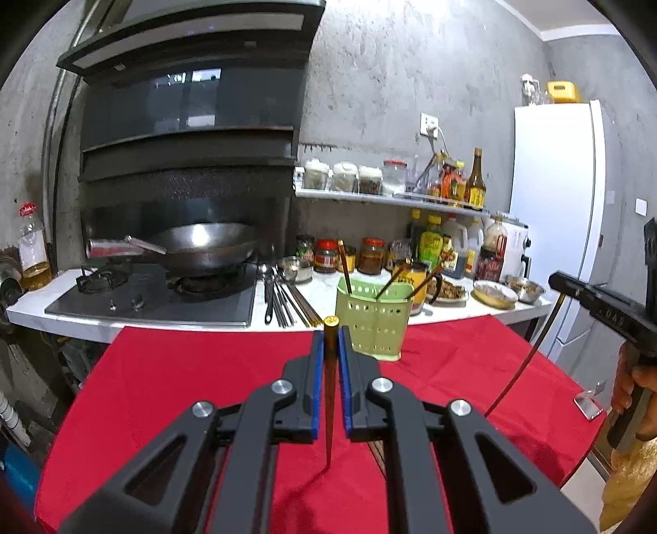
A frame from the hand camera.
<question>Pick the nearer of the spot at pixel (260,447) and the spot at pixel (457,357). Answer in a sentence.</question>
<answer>The spot at pixel (260,447) and the spot at pixel (457,357) differ in depth, and the closer of them is the spot at pixel (260,447).</answer>
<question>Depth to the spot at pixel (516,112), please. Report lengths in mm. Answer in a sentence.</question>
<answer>From the lens, the spot at pixel (516,112) is about 837 mm away.</answer>
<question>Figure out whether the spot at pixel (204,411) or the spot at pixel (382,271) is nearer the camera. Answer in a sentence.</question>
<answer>Looking at the spot at pixel (382,271) and the spot at pixel (204,411), what sits nearer the lens is the spot at pixel (204,411).</answer>
